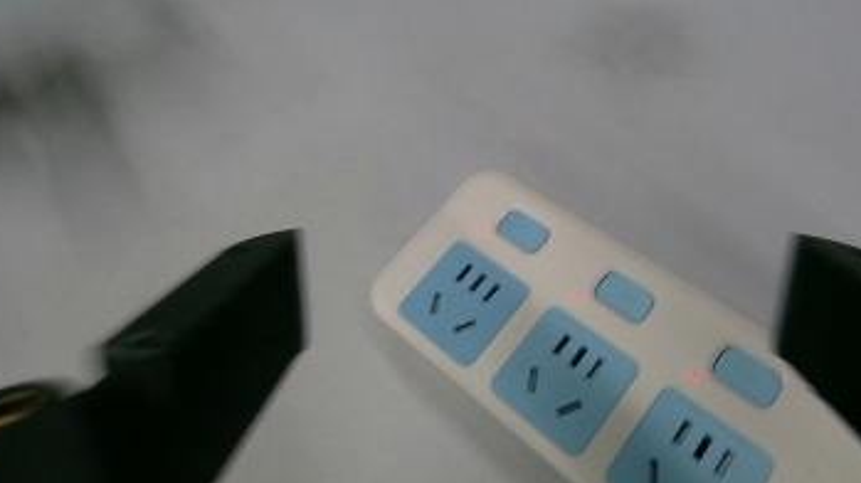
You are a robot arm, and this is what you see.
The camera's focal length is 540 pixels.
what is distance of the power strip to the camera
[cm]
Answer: 16.0
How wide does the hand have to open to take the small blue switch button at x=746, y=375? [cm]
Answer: 1.2
